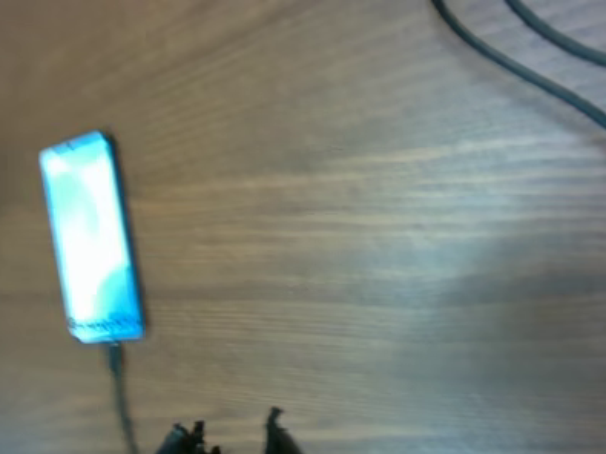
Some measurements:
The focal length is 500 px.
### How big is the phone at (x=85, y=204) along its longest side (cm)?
It measures roughly 16.3 cm.

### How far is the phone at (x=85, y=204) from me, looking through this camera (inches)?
I'd say 15.5 in.

